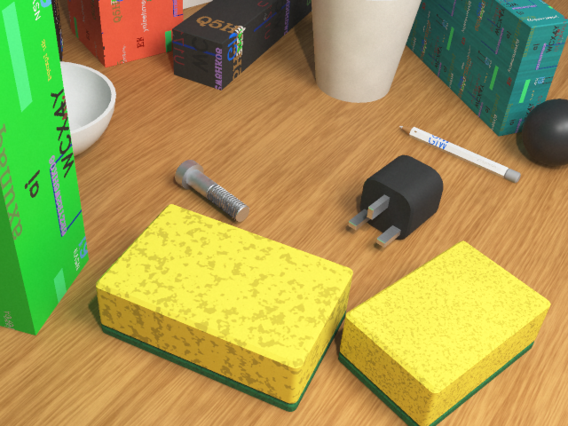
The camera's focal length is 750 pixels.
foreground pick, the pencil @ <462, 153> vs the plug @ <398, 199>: The plug.
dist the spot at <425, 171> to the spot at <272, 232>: 10.3 cm.
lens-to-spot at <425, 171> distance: 46.8 cm.
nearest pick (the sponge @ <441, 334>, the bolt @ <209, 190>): The sponge.
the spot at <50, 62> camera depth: 34.9 cm.
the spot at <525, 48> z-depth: 52.3 cm.
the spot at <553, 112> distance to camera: 51.9 cm.
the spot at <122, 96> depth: 58.1 cm.
